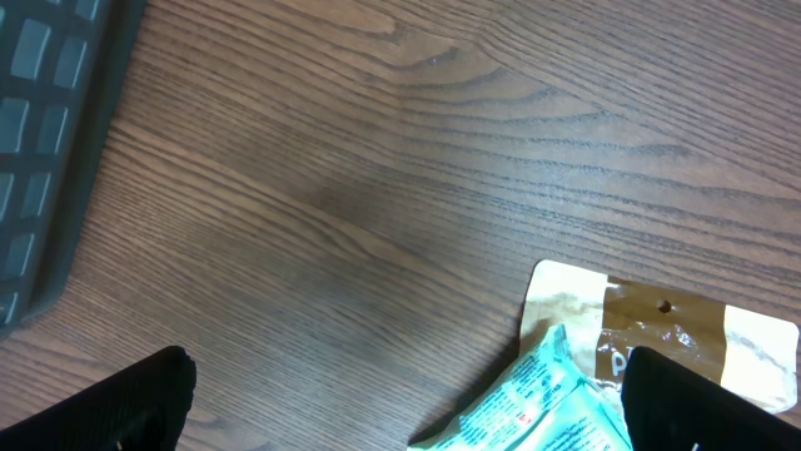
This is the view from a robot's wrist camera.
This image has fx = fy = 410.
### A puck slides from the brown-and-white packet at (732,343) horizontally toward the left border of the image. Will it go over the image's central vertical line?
Yes

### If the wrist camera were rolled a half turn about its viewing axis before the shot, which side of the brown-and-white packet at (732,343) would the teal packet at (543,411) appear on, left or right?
Right

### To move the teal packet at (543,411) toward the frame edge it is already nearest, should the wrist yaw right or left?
Left

